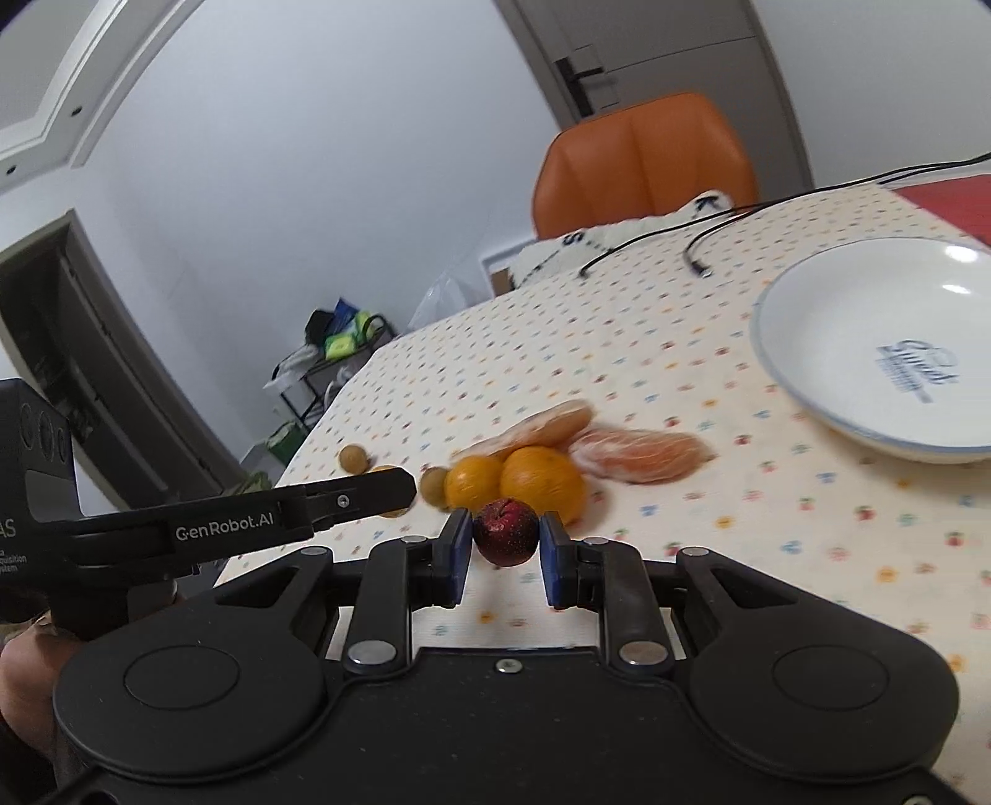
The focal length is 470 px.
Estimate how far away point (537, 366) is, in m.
0.382
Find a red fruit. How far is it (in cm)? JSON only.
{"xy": [507, 526], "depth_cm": 13.2}
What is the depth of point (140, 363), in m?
2.068
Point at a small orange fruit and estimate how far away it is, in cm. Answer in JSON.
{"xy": [538, 476], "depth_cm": 21.9}
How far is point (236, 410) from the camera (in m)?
2.467
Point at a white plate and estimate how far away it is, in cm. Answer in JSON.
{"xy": [875, 334], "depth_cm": 21.5}
